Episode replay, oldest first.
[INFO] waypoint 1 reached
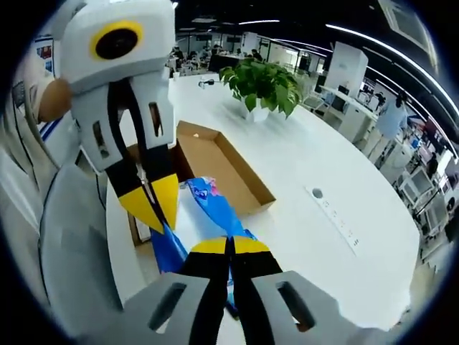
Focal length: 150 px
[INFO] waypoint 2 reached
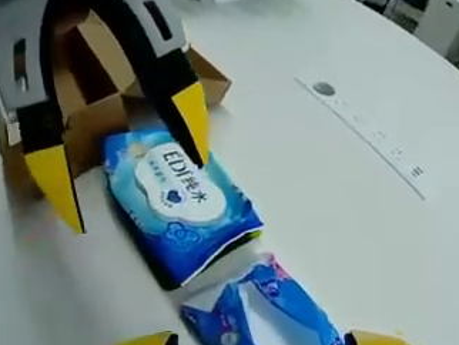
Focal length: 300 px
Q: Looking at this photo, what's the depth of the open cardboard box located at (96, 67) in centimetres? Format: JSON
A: {"result_cm": 38.1}
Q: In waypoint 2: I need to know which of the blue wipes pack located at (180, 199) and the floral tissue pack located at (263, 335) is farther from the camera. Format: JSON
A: {"result": "blue wipes pack"}
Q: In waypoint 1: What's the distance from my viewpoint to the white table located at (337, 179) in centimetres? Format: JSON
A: {"result_cm": 46.2}
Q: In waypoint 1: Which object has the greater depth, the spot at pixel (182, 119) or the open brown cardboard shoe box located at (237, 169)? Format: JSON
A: {"result": "spot at pixel (182, 119)"}
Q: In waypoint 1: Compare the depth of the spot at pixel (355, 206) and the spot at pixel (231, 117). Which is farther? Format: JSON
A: {"result": "spot at pixel (231, 117)"}
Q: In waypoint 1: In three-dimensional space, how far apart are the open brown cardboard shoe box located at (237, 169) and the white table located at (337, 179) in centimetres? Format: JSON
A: {"result_cm": 38.5}
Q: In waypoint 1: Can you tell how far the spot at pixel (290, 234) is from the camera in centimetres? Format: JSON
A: {"result_cm": 31.8}
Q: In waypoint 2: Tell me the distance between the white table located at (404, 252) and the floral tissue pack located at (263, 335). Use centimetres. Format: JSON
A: {"result_cm": 22.1}
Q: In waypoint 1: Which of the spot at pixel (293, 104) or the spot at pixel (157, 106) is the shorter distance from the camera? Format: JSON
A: {"result": "spot at pixel (157, 106)"}
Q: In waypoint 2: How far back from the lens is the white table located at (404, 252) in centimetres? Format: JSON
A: {"result_cm": 30.9}
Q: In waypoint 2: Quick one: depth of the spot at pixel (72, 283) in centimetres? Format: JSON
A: {"result_cm": 26.8}
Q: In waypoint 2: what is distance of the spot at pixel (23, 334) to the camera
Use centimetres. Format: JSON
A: {"result_cm": 22.5}
